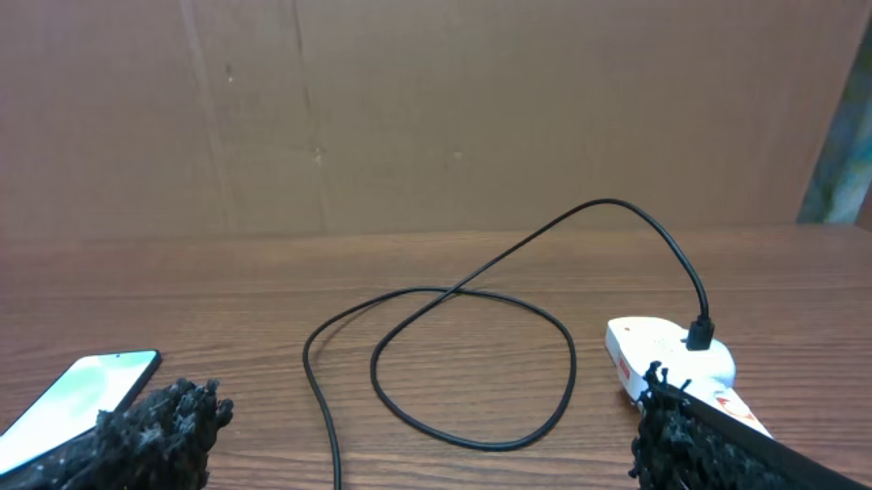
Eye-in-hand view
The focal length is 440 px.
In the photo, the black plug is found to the right of the gripper.
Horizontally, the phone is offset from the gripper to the left.
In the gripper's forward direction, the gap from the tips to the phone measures twenty-two centimetres.
